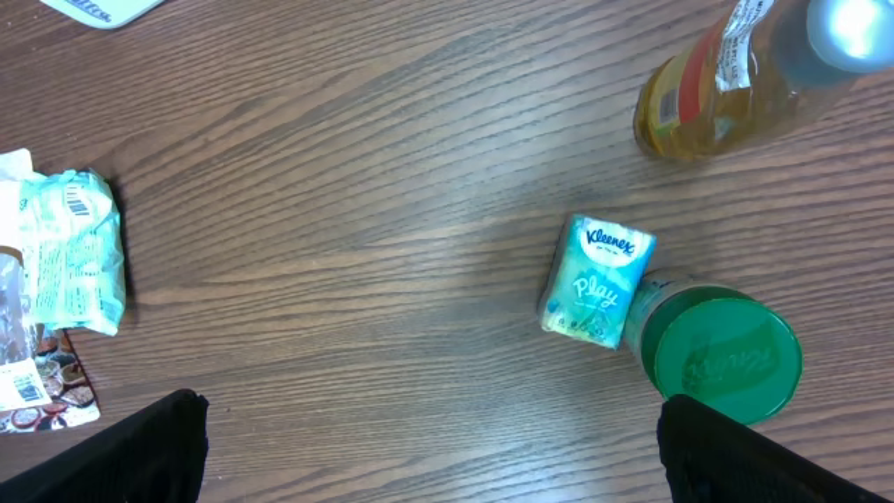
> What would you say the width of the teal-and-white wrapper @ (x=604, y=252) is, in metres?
I'd say 0.049 metres.
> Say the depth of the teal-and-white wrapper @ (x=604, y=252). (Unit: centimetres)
About 26.5 centimetres.
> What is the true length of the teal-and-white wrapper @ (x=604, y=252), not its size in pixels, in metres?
Roughly 0.073 metres at its longest.
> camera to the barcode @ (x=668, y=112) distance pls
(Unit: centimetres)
It's roughly 22.6 centimetres from the lens.
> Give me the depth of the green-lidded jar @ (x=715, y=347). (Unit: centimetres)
About 21.4 centimetres from the camera.
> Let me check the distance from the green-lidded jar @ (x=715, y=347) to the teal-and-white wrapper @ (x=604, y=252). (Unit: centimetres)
That's roughly 7.7 centimetres.
